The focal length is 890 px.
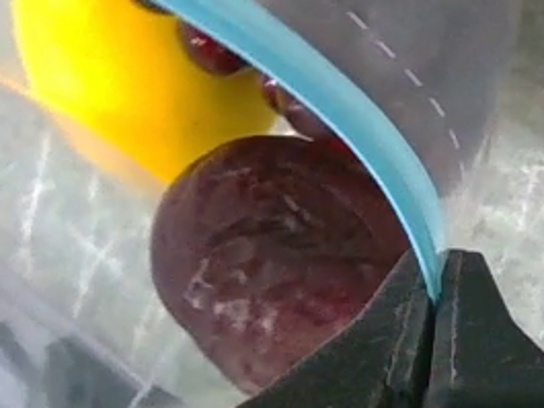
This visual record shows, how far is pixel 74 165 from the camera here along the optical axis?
0.492 meters

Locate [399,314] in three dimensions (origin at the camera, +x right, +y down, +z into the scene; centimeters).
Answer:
(1.6, 1.3, 10.9)

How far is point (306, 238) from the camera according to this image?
7.36 inches

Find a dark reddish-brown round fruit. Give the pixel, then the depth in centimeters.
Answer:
(274, 255), 18.6 centimeters

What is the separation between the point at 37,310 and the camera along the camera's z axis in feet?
1.822

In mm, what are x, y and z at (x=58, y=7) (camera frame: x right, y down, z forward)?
(-52, -50, 242)

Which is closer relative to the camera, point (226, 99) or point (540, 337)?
point (226, 99)

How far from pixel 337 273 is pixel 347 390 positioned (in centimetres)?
9.7

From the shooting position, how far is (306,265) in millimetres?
184

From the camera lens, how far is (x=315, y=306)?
0.594ft

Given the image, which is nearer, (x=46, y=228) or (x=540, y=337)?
(x=540, y=337)

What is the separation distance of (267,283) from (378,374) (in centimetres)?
9.6

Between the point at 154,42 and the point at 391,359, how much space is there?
0.535 feet

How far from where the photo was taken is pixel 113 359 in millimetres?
507

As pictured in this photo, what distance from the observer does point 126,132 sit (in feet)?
0.817

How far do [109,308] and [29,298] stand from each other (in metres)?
0.084

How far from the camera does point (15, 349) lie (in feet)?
1.906
